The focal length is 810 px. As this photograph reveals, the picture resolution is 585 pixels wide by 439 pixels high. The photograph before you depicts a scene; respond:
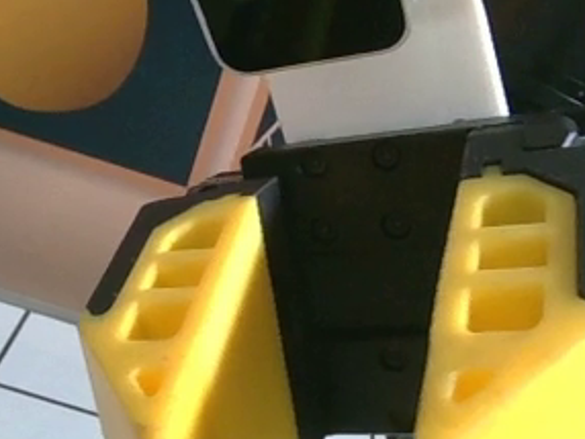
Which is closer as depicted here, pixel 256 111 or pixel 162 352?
pixel 162 352

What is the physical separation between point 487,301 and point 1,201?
660 millimetres

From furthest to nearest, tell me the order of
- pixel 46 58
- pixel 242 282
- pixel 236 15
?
pixel 46 58, pixel 236 15, pixel 242 282

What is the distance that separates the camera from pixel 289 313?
0.172m

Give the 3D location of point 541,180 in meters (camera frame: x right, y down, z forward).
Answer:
(0.043, -0.007, 0.140)

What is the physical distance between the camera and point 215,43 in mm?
174

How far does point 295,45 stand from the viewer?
0.171 meters

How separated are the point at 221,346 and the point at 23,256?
647 mm

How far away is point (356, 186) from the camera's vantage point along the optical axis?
17.5 cm

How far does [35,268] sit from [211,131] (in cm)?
21.5

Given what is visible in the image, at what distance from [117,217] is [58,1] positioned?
19.1 centimetres

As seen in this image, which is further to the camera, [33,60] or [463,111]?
[33,60]

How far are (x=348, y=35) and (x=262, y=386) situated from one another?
0.073 m

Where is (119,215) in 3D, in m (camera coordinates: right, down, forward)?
(-0.153, -0.004, 0.713)

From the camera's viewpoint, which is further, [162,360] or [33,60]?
[33,60]

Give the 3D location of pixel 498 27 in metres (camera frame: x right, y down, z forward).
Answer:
(0.058, -0.054, 0.229)

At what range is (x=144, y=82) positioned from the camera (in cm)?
66.5

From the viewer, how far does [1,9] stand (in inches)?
25.19

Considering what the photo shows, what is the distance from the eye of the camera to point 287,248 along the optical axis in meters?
0.176

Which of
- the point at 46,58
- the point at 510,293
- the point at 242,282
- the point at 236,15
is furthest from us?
the point at 46,58

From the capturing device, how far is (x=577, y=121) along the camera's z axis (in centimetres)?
17.3

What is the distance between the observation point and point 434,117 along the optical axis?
176mm

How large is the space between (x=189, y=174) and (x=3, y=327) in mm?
198
